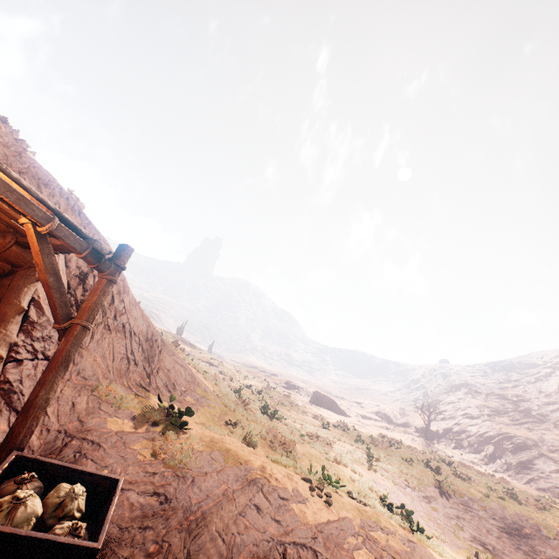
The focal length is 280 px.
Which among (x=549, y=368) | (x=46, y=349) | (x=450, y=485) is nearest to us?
(x=46, y=349)

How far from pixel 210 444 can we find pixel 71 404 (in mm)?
3063

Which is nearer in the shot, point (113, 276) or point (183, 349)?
point (113, 276)

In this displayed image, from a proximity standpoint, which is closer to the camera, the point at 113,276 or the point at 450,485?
the point at 113,276

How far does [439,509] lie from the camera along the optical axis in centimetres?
1334

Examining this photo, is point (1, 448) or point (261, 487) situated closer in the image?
point (1, 448)

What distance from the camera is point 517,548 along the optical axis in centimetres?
1279

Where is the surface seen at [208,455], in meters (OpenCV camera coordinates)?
(-1.50, 3.71, 5.90)

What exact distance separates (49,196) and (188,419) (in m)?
7.63

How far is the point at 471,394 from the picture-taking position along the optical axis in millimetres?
59531

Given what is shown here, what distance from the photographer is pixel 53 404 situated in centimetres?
561

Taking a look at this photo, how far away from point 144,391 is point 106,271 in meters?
4.45

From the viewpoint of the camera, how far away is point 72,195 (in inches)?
386

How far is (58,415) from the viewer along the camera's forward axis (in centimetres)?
554

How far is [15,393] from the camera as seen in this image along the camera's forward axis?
497 cm

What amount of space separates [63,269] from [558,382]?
8457 centimetres

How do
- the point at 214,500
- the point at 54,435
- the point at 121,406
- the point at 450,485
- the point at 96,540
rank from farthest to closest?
the point at 450,485 > the point at 121,406 > the point at 54,435 > the point at 214,500 > the point at 96,540

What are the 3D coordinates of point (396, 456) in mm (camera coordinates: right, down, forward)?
(8018, 12162, 19219)

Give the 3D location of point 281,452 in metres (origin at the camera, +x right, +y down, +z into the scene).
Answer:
(0.07, 5.30, 8.59)

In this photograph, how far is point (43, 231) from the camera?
13.5ft

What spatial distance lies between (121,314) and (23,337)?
3367 mm

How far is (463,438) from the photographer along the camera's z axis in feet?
145

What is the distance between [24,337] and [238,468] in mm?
4908
